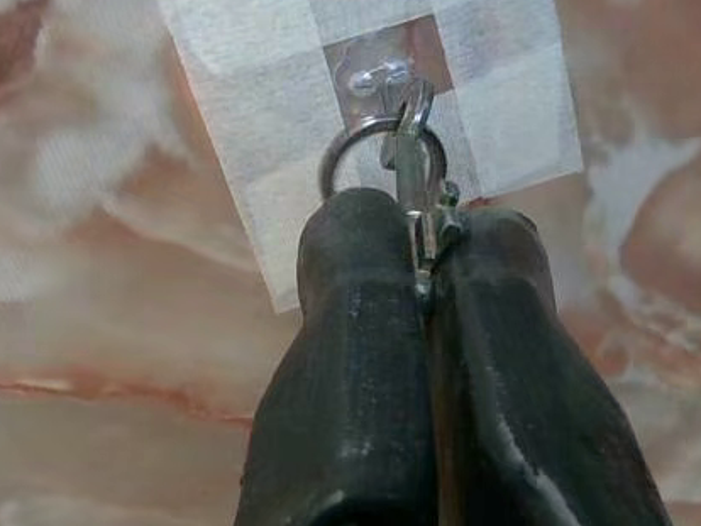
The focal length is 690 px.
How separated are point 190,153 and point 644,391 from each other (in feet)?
0.566

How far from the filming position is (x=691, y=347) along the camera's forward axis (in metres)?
0.233

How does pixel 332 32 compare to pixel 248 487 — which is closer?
pixel 248 487

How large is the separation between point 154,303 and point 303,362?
11.7 cm

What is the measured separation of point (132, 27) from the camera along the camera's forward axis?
0.478ft

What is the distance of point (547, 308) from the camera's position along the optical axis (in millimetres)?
76

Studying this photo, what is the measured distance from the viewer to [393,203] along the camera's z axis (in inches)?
3.88

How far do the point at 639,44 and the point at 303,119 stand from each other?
3.64 inches

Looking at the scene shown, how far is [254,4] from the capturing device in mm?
149

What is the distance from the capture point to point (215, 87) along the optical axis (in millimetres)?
155

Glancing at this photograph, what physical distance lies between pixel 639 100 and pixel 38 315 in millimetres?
167

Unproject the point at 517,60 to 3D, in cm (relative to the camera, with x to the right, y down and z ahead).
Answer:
(4.2, -5.1, 16.9)

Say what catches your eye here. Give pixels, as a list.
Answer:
- small hook (378, 78)

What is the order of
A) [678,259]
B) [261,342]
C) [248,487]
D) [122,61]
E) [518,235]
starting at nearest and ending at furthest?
1. [248,487]
2. [518,235]
3. [122,61]
4. [261,342]
5. [678,259]

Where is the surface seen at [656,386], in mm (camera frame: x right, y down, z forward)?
(106, 43, 236)

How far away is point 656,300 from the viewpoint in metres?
0.219

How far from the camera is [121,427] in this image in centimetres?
19.0

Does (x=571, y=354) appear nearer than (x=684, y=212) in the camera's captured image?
Yes
